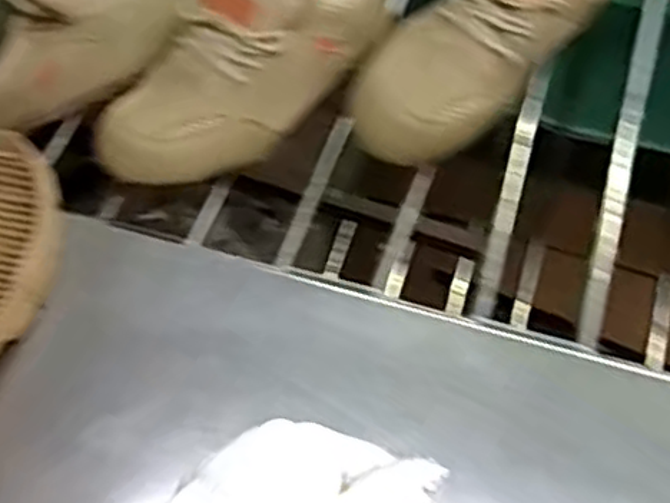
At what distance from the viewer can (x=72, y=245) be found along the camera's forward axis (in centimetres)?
58.7

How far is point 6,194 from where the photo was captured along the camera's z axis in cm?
57.3

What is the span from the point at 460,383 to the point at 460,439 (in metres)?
0.033

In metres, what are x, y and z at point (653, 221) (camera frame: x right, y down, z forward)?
(0.371, -0.033, 1.050)

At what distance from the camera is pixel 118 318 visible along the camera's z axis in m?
0.559

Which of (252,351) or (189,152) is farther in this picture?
(189,152)

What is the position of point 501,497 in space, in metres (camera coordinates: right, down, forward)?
(0.095, 0.141, 0.492)

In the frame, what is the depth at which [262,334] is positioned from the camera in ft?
1.775

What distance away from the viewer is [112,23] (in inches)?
25.65

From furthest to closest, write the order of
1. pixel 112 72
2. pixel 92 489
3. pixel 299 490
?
pixel 112 72, pixel 92 489, pixel 299 490

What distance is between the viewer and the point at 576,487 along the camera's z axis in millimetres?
484

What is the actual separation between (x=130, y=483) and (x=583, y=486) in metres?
0.258

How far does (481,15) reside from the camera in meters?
0.621

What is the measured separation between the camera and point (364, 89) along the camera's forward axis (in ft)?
2.033

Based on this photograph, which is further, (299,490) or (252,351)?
(252,351)

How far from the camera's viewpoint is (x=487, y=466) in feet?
1.638

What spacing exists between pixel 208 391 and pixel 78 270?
0.451ft

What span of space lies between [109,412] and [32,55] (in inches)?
10.92

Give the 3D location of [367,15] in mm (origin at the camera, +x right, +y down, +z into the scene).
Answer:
(23, -174, 656)

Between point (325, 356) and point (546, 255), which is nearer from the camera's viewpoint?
point (325, 356)

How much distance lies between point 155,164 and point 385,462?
311 mm

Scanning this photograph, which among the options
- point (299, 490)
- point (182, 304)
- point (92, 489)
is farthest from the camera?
point (182, 304)

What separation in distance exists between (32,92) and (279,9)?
7.81 inches
